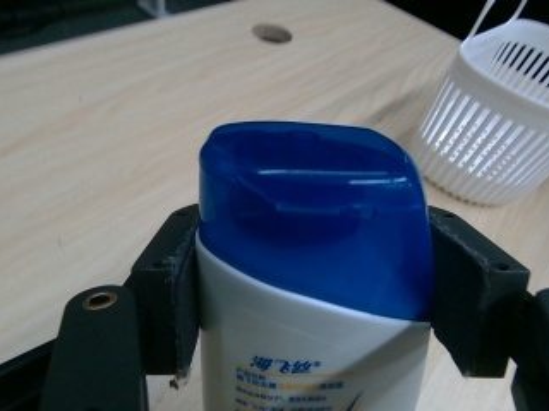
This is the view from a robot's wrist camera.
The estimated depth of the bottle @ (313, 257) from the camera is 2.8 in.
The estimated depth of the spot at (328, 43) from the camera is 17.8 in.
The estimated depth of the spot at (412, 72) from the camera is 17.5 in.
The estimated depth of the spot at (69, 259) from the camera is 8.5 in.
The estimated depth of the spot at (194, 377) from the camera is 7.5 in.
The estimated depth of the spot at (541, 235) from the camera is 12.1 in.
